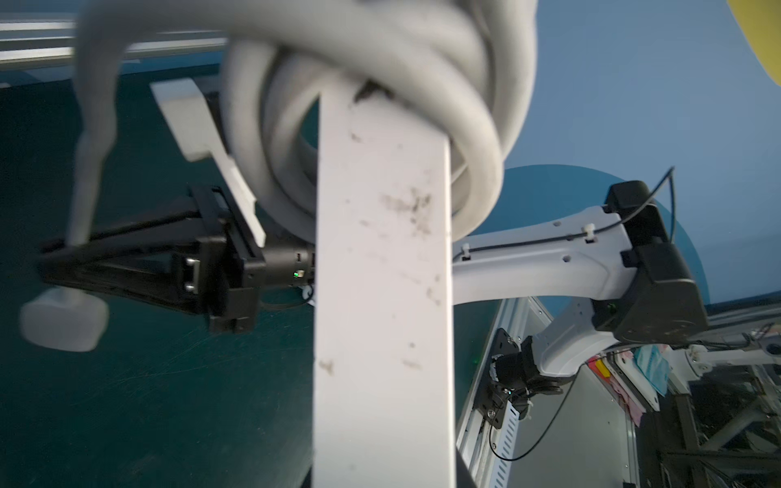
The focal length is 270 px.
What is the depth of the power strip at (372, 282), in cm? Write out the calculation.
True size ≈ 2.6 cm
Edge pixels: (315, 282), (452, 282)
Apparent size = 452 − 315 = 137 px
Depth = focal length × true size ÷ apparent size = 270 × 2.6 ÷ 137 = 5.1 cm
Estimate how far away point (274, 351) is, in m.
0.351
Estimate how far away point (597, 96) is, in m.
0.488
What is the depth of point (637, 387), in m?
0.811
